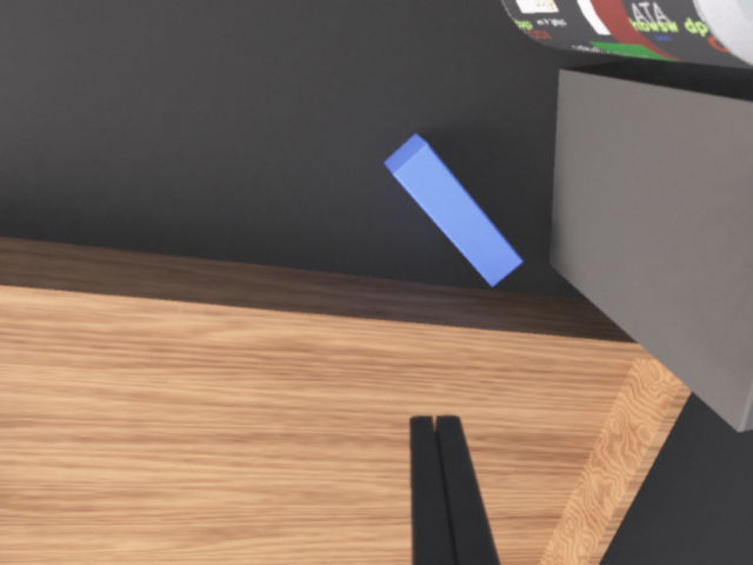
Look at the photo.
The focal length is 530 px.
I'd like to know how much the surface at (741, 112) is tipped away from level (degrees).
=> 90°
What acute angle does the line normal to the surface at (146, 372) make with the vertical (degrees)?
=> 0°
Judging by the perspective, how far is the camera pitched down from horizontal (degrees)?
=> 62°
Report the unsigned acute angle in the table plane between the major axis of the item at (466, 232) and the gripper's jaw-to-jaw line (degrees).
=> 51°
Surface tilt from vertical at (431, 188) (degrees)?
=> 90°
